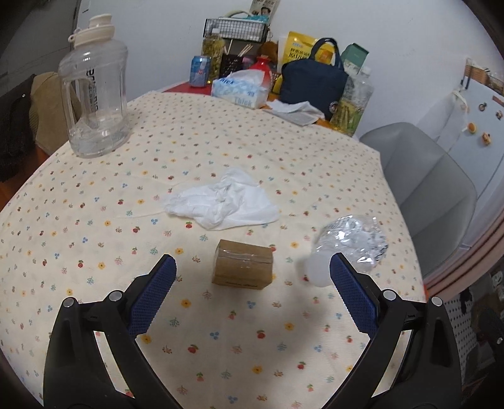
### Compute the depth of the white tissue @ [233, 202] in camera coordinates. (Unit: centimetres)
20.0 centimetres

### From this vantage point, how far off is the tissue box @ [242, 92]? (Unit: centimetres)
43.8 centimetres

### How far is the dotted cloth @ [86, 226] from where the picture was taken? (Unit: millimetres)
153 millimetres

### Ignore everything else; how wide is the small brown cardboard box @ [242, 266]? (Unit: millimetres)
45 millimetres

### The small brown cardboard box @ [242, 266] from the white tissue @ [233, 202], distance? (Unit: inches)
3.0 inches

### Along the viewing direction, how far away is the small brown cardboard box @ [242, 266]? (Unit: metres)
0.143 metres

